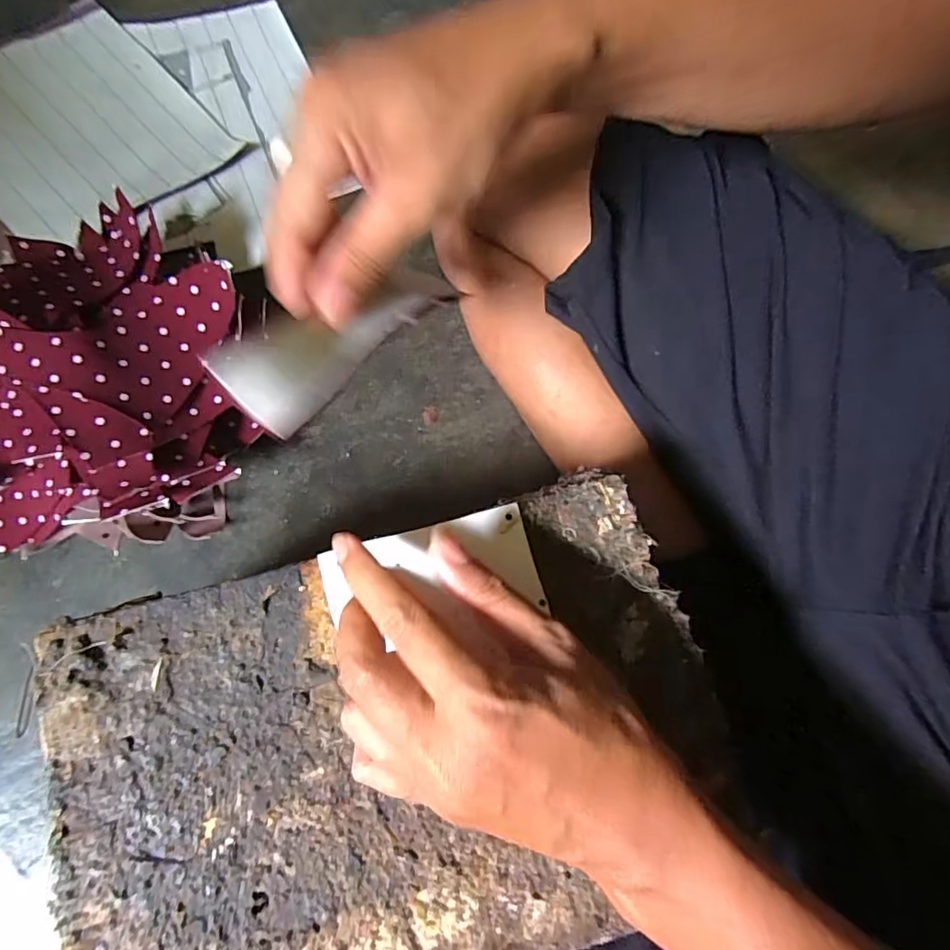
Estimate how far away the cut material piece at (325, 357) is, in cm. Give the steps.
Edges: (244, 414), (417, 271)
Real span ≈ 10.6 cm
Span in the image = √((417 - 244)² + (414 - 271)²) = 224 px
Focal length ≈ 550 px
Distance from the camera = focal length · real span / span in the image = 550 · 10.6 / 224 = 26.0 cm
